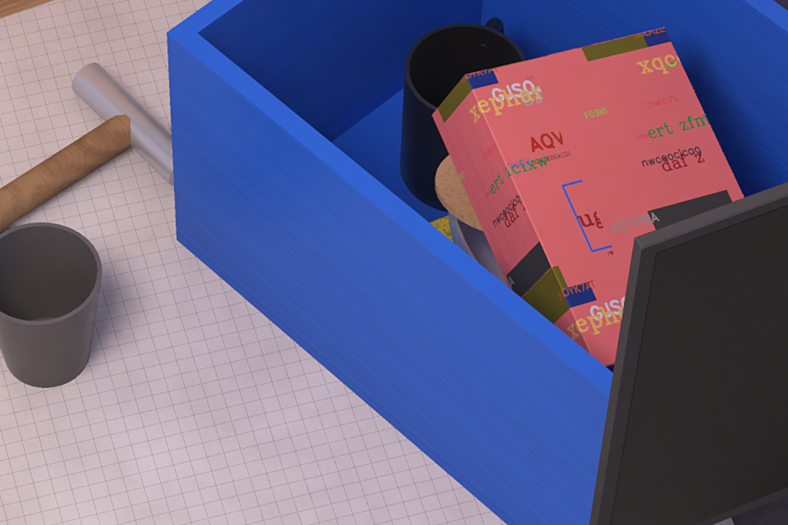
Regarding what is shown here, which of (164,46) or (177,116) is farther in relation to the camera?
(164,46)

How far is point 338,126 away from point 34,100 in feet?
0.72

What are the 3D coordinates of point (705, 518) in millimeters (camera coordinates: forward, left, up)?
(1787, -184, -151)

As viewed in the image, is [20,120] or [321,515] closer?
[321,515]

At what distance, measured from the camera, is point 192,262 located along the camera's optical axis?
81.80 inches

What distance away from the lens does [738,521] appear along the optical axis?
6.423ft

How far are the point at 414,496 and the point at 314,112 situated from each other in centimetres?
29.1

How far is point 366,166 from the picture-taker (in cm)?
212.8

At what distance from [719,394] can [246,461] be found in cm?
41.9

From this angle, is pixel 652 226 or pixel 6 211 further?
pixel 6 211

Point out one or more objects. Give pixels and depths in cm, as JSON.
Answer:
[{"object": "cup", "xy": [44, 290], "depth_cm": 202.3}]

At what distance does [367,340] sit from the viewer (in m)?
1.96

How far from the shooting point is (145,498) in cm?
196.5

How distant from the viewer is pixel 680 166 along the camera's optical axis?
6.274 feet

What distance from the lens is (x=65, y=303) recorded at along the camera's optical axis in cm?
202.8

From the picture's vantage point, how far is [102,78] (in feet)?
7.01

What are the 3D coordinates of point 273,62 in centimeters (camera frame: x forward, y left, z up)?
(200.7, 8.0, 13.2)

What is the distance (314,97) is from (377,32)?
63 millimetres
